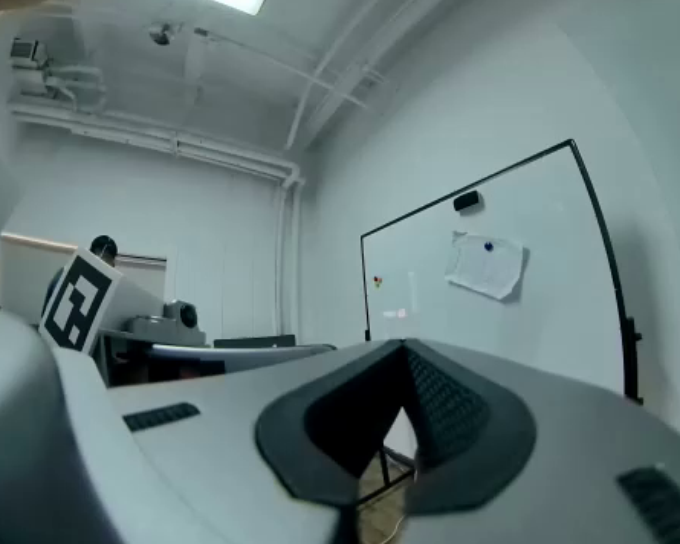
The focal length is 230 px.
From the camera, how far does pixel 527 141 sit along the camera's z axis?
0.715 m

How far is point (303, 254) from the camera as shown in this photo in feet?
8.851

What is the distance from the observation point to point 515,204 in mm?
600

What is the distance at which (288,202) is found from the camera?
271.4 centimetres

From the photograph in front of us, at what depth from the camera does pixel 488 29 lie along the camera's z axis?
2.571 feet

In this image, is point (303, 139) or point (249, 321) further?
point (303, 139)

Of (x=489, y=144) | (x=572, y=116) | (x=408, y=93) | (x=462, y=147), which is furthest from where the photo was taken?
(x=408, y=93)

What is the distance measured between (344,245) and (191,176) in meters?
1.784

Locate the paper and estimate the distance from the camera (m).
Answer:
[486, 266], 0.710 m

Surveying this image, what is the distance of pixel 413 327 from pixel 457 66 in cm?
169.7

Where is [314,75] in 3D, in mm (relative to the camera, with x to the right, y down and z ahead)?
(-344, -1780, 1716)

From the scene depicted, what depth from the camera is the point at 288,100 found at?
2.363 meters

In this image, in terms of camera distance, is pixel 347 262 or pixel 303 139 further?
pixel 303 139

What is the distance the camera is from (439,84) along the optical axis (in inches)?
46.59

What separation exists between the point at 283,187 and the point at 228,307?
1428 mm

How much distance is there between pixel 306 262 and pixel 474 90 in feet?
7.589

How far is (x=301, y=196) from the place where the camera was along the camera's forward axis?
2.775 metres

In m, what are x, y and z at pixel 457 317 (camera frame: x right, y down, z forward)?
(0.447, 0.190, 0.823)
